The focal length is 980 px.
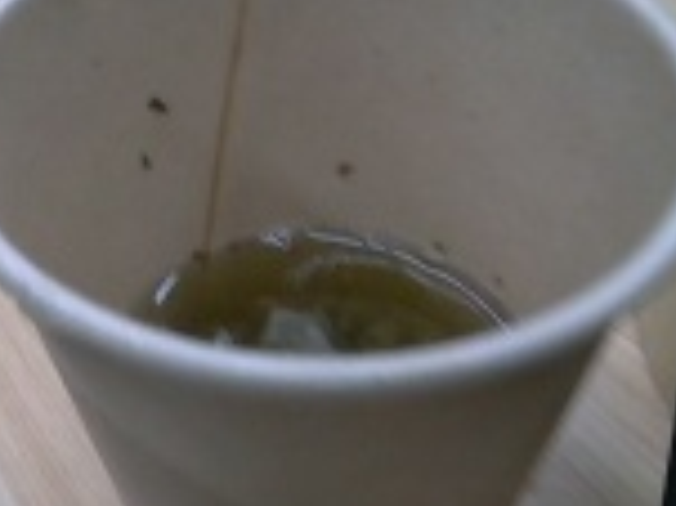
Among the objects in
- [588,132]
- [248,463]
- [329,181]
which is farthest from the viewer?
[329,181]

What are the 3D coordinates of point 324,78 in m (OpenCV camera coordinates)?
(-0.002, -0.023, 0.133)

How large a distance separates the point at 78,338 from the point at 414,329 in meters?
0.071

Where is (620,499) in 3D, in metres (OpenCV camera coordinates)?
(0.043, 0.039, 0.155)

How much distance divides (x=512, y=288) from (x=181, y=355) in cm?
6.9

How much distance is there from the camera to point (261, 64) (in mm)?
132

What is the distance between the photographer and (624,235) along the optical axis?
0.332 ft

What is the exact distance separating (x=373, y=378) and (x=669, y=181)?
0.133 feet

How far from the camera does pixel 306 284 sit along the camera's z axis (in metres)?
0.143

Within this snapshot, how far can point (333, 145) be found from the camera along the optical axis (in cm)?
13.9

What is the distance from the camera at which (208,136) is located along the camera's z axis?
13.4 cm

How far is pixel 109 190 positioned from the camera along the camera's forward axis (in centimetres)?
12.6

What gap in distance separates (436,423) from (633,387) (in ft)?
0.318

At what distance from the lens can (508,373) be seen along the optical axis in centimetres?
7.9

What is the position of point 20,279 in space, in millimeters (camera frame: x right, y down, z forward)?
(-25, 2, 74)

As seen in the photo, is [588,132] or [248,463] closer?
[248,463]

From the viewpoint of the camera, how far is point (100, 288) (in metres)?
0.127

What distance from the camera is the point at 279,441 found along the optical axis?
0.271 feet

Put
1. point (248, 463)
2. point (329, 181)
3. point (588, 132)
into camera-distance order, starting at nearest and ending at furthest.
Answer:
1. point (248, 463)
2. point (588, 132)
3. point (329, 181)

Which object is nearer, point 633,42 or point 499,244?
point 633,42

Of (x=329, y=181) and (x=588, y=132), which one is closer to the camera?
(x=588, y=132)

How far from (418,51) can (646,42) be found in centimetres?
3.2

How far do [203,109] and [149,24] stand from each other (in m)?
0.014
